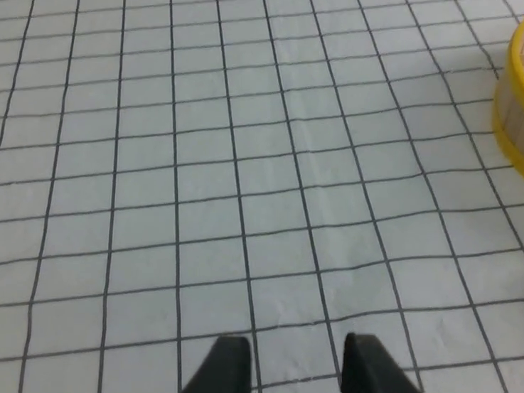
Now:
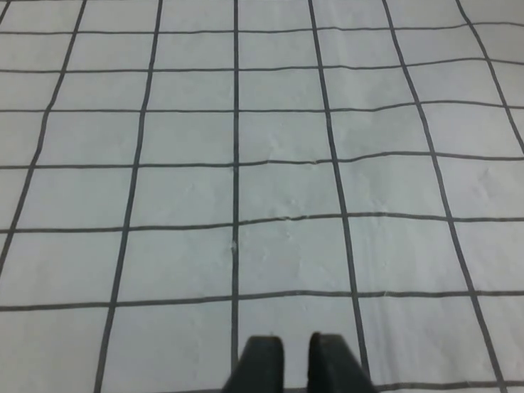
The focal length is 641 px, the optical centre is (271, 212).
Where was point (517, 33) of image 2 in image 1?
[462, 178]
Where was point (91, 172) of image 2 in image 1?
[147, 352]
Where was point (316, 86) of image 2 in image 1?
[308, 250]
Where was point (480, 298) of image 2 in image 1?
out of view
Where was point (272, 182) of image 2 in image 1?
[283, 348]
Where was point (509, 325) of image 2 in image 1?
out of view
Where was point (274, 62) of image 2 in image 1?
[273, 229]
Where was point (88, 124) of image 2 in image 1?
[138, 306]
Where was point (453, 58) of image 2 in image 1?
[413, 210]
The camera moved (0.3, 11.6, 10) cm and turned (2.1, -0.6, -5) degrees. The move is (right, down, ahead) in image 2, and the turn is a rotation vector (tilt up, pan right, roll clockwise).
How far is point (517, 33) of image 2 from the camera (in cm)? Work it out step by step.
Match in image 1: (462, 178)
Lens distortion: small
With the camera's turn undone = (462, 178) rotated by (-2.1, 0.6, 5) degrees = (470, 219)
Shift in y = 219 − 33 = 186 px
Pixels from centre = 219 − 212 = 7 px
Depth = (focal length × move down − pixels from centre × move ahead) ÷ shift = (641 × 11.6 − 7 × 10) ÷ 186 = (7435.6 − 70) ÷ 186 = 7365.6 ÷ 186 = 39.6 cm
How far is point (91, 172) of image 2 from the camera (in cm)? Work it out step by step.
Match in image 1: (147, 352)
Lens distortion: small
With the camera's turn undone = (147, 352) rotated by (-2.1, 0.6, 5) degrees = (140, 365)
Shift in y = 365 − 172 = 193 px
Pixels from centre = 365 − 212 = 153 px
Depth = (focal length × move down − pixels from centre × move ahead) ÷ shift = (641 × 11.6 − 153 × 10) ÷ 193 = (7435.6 − 1530) ÷ 193 = 5905.6 ÷ 193 = 30.6 cm
